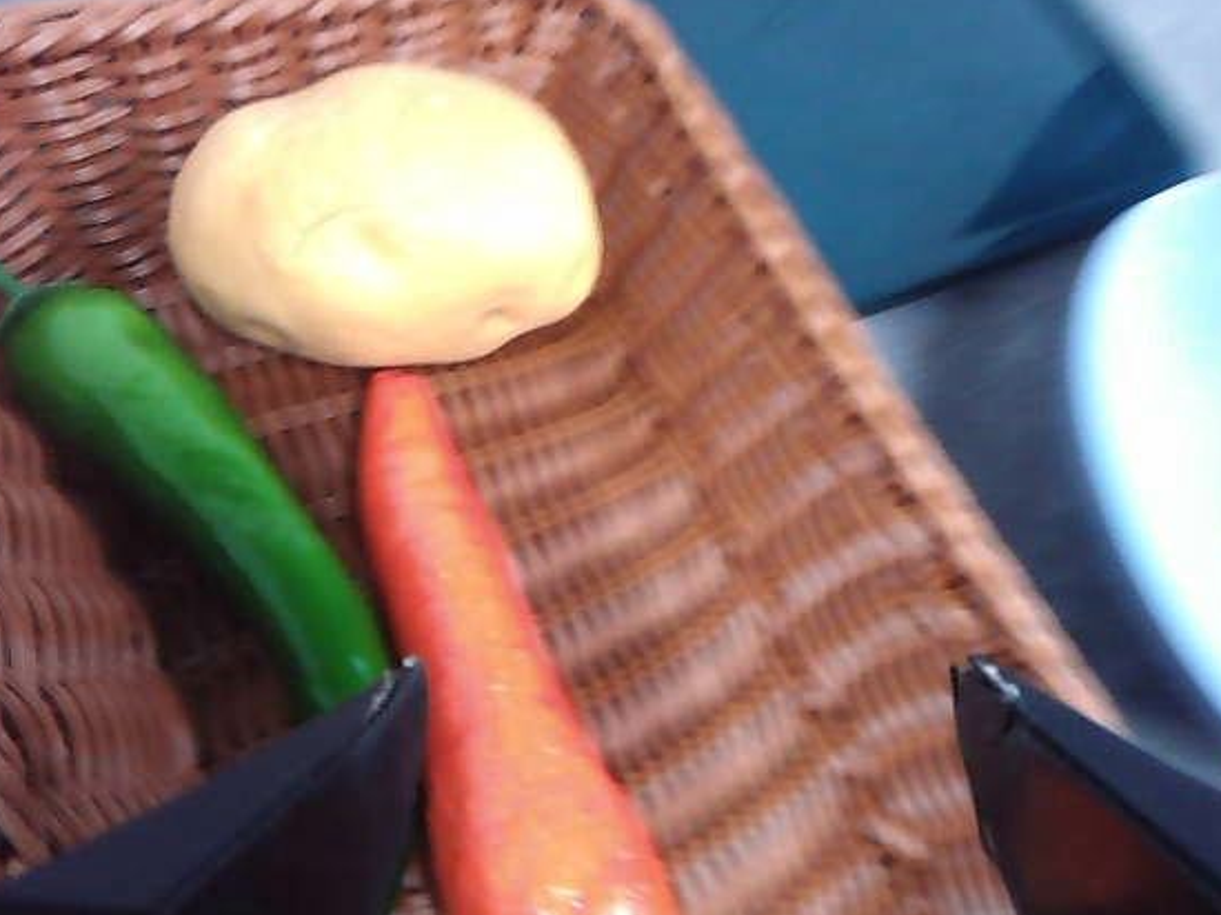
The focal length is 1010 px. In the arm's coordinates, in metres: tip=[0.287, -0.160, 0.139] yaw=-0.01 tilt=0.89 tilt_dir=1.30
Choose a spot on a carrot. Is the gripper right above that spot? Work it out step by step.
Carrot: at (549, 867)
Going straight down, the gripper lands at: (543, 864)
Gap right in the image ≈ -0.024 m
Gap up in the image ≈ -0.020 m
Image right, in the arm's axes = (cos(yaw), sin(yaw)) = (cos(-0.01), sin(-0.01)) = (1.000, -0.010)
Image up, in the arm's axes = (-sin(yaw), cos(yaw)) = (0.010, 1.000)
Move = gap right * image right + gap up * image up = -0.024 * (1.000, -0.010) + (-0.020) * (0.010, 1.000) = (-0.024, -0.020) m
Goal = tip + move = (0.287, -0.160) + (-0.024, -0.020) = (0.263, -0.180) m
Distance to move = sqrt((-0.024)^2 + (-0.020)^2) = 0.031 m
Lined up (within 0.02 m)? 0.031 >= 0.02, so no
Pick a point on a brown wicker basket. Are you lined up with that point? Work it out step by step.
Brown wicker basket: at (760, 565)
Going straight down, the gripper lands at: (543, 864)
Gap right in the image ≈ 0.049 m
Gap up in the image ≈ 0.073 m
Image right, in the arm's axes = (cos(yaw), sin(yaw)) = (cos(-0.01), sin(-0.01)) = (1.000, -0.010)
Image up, in the arm's axes = (-sin(yaw), cos(yaw)) = (0.010, 1.000)
Move = gap right * image right + gap up * image up = 0.049 * (1.000, -0.010) + 0.073 * (0.010, 1.000) = (0.050, 0.073) m
Goal = tip + move = (0.287, -0.160) + (0.050, 0.073) = (0.337, -0.087) m
Distance to move = sqrt(0.050^2 + 0.073^2) = 0.088 m
Lined up (within 0.02 m)? 0.088 >= 0.02, so no
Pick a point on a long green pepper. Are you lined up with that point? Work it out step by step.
Long green pepper: at (98, 371)
Going straight down, the gripper lands at: (543, 864)
Gap right in the image ≈ -0.102 m
Gap up in the image ≈ 0.087 m
Image right, in the arm's axes = (cos(yaw), sin(yaw)) = (cos(-0.01), sin(-0.01)) = (1.000, -0.010)
Image up, in the arm's axes = (-sin(yaw), cos(yaw)) = (0.010, 1.000)
Move = gap right * image right + gap up * image up = -0.102 * (1.000, -0.010) + 0.087 * (0.010, 1.000) = (-0.101, 0.088) m
Goal = tip + move = (0.287, -0.160) + (-0.101, 0.088) = (0.186, -0.072) m
Distance to move = sqrt((-0.101)^2 + 0.088^2) = 0.134 m
Lined up (within 0.02 m)? 0.134 >= 0.02, so no
